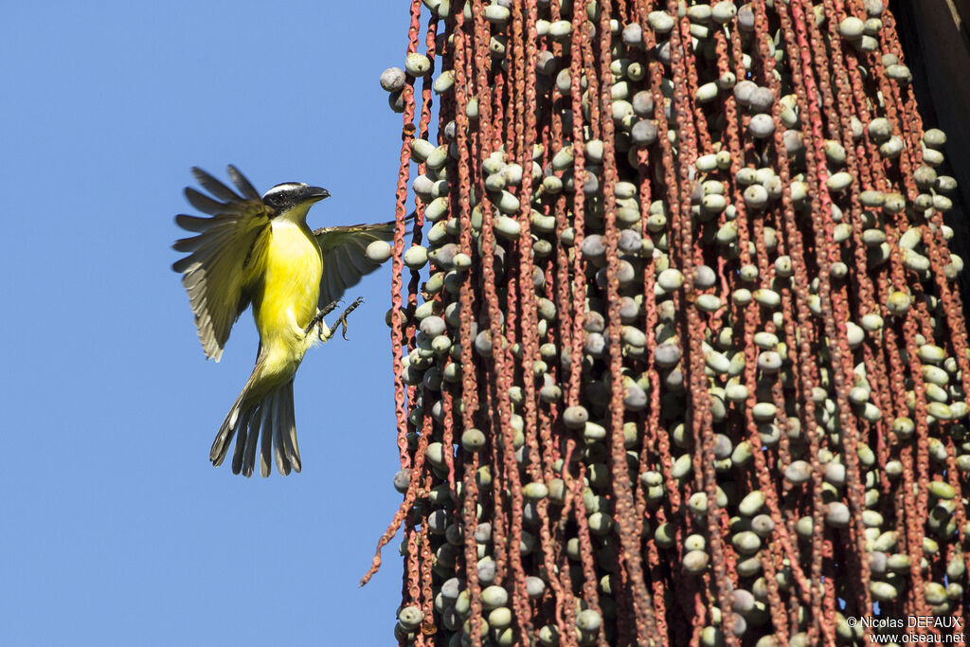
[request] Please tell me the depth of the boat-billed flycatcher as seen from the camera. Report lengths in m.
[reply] Around 1.36 metres
